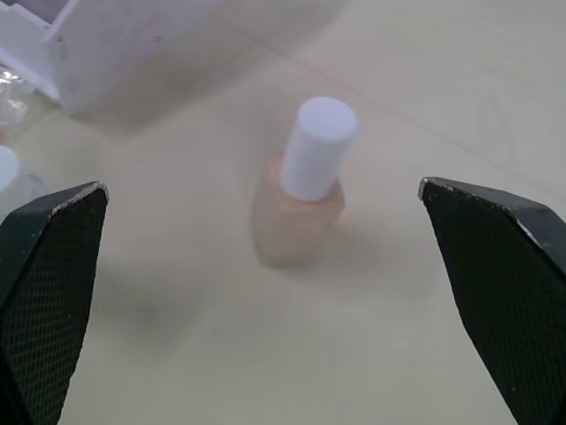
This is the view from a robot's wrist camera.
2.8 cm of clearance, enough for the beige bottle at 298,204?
nope
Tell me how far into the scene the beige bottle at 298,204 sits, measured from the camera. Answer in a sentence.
The camera is 20.5 cm from the beige bottle at 298,204.
